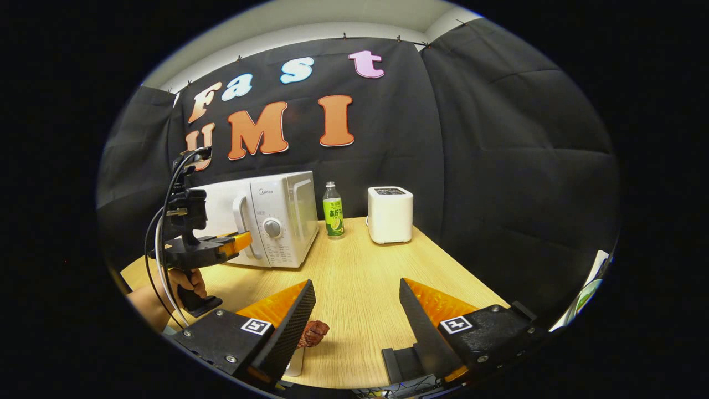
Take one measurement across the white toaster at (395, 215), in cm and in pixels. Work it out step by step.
Actual size: about 12.4 cm
Edges: (368, 215), (412, 215)
Size in pixels = 412 - 368 = 44 px
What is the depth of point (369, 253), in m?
0.451
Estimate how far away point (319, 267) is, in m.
0.391
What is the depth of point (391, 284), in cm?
31.0
